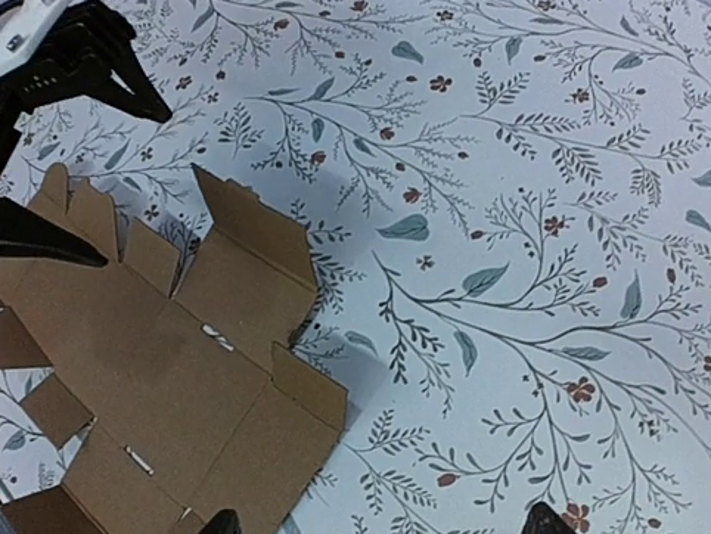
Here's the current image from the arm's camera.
The surface at (682, 490) and the surface at (338, 449) sit about 21.1 cm from each other.
From the lens, the surface at (674, 301) is about 27.2 cm away.
Of the surface at (682, 490) and the surface at (676, 59), the camera is closer to the surface at (682, 490).
Along the camera's viewing axis, the surface at (338, 449) is 28.8 cm out.
The surface at (307, 354) sits 31.4 cm from the camera.
